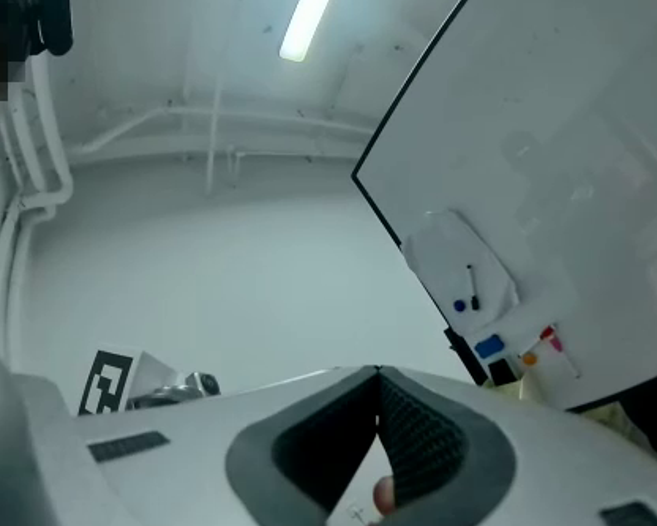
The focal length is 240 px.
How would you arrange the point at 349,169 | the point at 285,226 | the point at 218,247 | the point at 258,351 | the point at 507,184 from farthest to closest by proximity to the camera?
the point at 349,169 > the point at 285,226 > the point at 218,247 > the point at 258,351 > the point at 507,184

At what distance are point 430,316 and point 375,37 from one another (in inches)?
110.79

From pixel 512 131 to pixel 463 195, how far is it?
171mm

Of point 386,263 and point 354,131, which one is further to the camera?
point 354,131

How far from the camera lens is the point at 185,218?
6.020 ft

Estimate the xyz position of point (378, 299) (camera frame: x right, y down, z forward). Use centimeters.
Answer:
(42.6, 32.1, 202.7)

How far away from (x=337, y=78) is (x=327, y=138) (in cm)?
65.8

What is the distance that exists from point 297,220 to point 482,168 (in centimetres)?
191.4

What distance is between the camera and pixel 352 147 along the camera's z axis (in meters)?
2.657

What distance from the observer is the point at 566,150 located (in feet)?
0.860

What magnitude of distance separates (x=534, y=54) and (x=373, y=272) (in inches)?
78.15

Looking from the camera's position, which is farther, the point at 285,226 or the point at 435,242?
the point at 285,226

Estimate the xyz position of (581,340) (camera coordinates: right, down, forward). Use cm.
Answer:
(47.2, 15.9, 28.8)

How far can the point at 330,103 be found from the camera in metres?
2.298

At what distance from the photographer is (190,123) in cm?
187.5

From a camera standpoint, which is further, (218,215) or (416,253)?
(218,215)

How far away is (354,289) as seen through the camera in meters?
2.004

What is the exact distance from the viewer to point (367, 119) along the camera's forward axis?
2.627 meters

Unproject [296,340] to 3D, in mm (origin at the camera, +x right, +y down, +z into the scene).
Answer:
(-230, 530, 1625)

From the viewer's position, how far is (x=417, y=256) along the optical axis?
599 millimetres

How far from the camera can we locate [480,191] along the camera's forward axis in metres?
0.426

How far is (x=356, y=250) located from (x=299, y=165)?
1.250m

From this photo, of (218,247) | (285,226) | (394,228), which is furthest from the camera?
(285,226)
